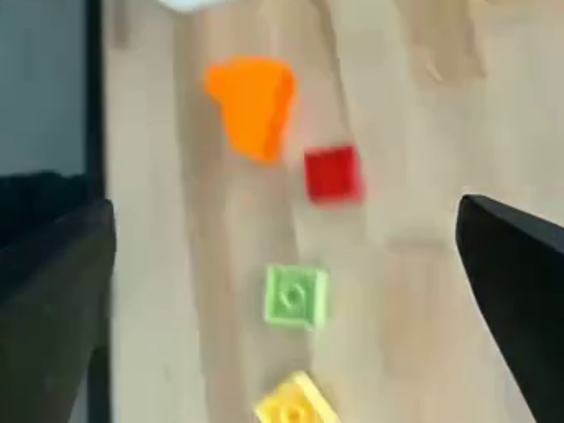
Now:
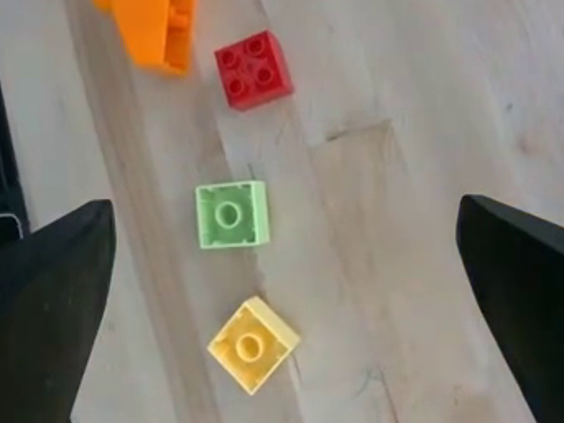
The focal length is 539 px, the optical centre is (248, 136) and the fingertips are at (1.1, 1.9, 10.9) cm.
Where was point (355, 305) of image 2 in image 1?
[392, 400]
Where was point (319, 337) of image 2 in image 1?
out of view
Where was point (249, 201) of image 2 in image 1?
[312, 287]
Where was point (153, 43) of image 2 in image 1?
[252, 133]
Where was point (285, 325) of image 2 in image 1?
[327, 404]
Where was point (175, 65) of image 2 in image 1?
[268, 155]
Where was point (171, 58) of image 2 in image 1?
[267, 150]
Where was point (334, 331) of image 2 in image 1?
[370, 420]
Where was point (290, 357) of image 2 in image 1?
out of view
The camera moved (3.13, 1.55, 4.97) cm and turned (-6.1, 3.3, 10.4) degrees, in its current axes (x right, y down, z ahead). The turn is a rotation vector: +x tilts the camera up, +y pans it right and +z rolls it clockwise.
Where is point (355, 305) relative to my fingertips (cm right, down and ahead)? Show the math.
Same point in image 1: (392, 400)
Lens distortion: small
Without the rotation = (392, 400) rotated by (6.1, -3.3, -10.4) degrees = (392, 304)
Disparity in x = 392 − 355 = 37 px
Pixels from centre = 392 − 248 = 144 px
Depth = (focal length × move right − pixels from centre × move ahead) / disparity = (539 × 3.13 − 144 × 4.97) / 37 = (1687.07 − 715.68) / 37 = 971.39 / 37 = 26.3 cm
Right of the camera = (x − centre x) × depth / focal length = (355 − 248) × 26.3 / 539 = 5.2 cm
Down from the camera = (y − centre y) × depth / focal length = (305 − 136) × 26.3 / 539 = 8.2 cm
Offset = (right, down, depth) − fingertips = (5.2, 8.2, 26.3) − (1.1, 1.9, 10.9) = (4.1, 6.3, 15.4) cm
Would the fingertips close on that exact spot? no
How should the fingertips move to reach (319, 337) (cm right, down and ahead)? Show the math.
Same point in image 1: out of view, so can't triangulate
Estimated depth ≈ 26.9 cm
Right of the camera = (x − centre x) × depth / focal length = (319 − 248) × 26.9 / 539 = 3.5 cm
Down from the camera = (y − centre y) × depth / focal length = (337 − 136) × 26.9 / 539 = 10.0 cm
Offset = (right, down, depth) − fingertips = (3.5, 10.0, 26.9) − (1.1, 1.9, 10.9) = (2.4, 8.1, 16.0) cm
Would the fingertips close on that exact spot? no
